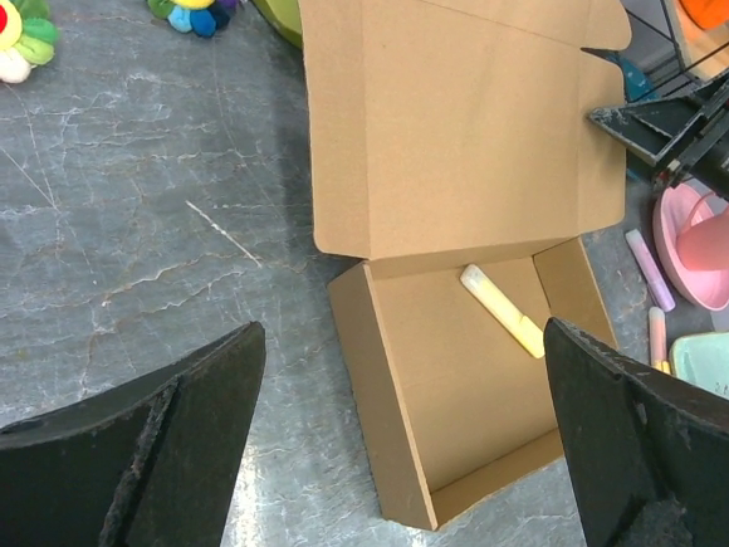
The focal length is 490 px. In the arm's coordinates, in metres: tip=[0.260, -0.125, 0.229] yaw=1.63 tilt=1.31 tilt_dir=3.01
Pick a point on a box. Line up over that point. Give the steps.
Box: at (454, 86)
Spot straight below the gripper: (216, 400)
Offset right in the image ≈ 0.117 m
Offset up in the image ≈ 0.228 m
Image right, in the arm's axes = (cos(yaw), sin(yaw)) = (cos(1.63), sin(1.63)) = (-0.059, 0.998)
Image up, in the arm's axes = (-sin(yaw), cos(yaw)) = (-0.998, -0.059)
Move = offset right * image right + offset up * image up = 0.117 * (-0.059, 0.998) + 0.228 * (-0.998, -0.059) = (-0.234, 0.103) m
Target = tip + move = (0.260, -0.125) + (-0.234, 0.103) = (0.026, -0.022) m
Length of the move = sqrt((-0.234)^2 + 0.103^2) = 0.256 m
Lined up already (within 0.02 m)? 0.256 >= 0.02, so no
